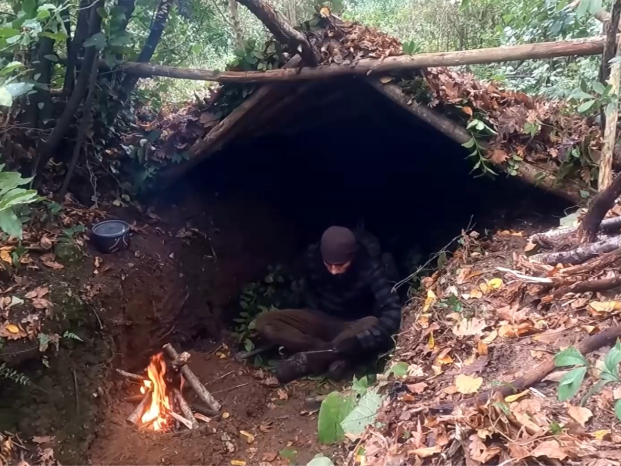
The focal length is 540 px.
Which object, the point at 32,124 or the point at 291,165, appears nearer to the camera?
the point at 32,124

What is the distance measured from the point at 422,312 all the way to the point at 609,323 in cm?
142

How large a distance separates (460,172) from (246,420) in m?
3.66

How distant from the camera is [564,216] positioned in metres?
4.47

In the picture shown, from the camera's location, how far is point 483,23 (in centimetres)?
1017

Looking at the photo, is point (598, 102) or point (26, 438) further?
point (598, 102)

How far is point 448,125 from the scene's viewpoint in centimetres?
453

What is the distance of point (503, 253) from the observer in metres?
4.18

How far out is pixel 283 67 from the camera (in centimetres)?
474

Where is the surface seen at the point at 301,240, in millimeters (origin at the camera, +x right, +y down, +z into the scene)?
(-127, 105, 7729)

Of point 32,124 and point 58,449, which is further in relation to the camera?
point 32,124

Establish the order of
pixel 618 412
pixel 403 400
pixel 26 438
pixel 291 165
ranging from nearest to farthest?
1. pixel 618 412
2. pixel 403 400
3. pixel 26 438
4. pixel 291 165

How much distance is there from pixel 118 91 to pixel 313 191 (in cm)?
352

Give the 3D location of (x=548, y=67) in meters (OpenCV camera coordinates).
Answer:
(3.21, -2.23, 7.35)

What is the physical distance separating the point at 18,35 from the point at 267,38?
9.32 feet

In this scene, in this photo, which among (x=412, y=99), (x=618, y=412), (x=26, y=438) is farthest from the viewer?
(x=412, y=99)

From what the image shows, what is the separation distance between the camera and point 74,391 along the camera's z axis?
12.1ft

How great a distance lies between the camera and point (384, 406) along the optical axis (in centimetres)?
277

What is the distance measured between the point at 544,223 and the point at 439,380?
2370 millimetres

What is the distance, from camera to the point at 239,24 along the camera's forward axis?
26.0 ft

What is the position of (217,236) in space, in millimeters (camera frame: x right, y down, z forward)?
(-1048, 44, 6075)

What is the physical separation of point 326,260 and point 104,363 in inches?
92.7

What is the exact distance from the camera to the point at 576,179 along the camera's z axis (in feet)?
14.3
